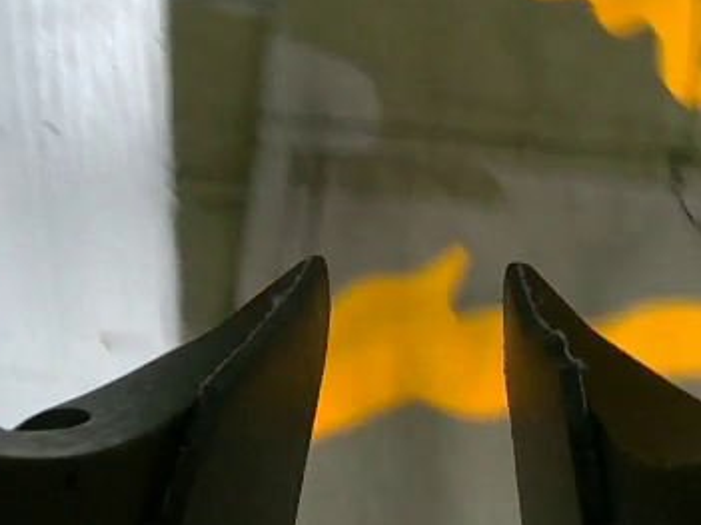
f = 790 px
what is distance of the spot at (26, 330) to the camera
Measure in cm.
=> 24.5 cm
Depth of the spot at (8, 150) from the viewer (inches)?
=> 8.9 in
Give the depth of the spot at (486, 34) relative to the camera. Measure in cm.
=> 19.4 cm
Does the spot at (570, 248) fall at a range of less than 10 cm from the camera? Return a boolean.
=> False
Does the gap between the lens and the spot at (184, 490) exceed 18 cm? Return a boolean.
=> False
